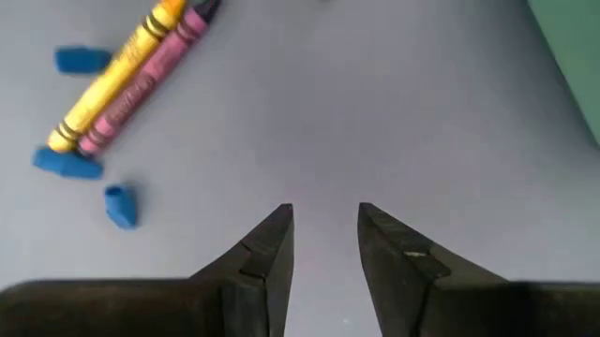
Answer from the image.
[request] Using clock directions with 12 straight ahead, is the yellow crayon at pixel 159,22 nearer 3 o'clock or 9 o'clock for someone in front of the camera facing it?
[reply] 3 o'clock
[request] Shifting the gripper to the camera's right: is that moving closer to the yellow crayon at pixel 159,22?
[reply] no
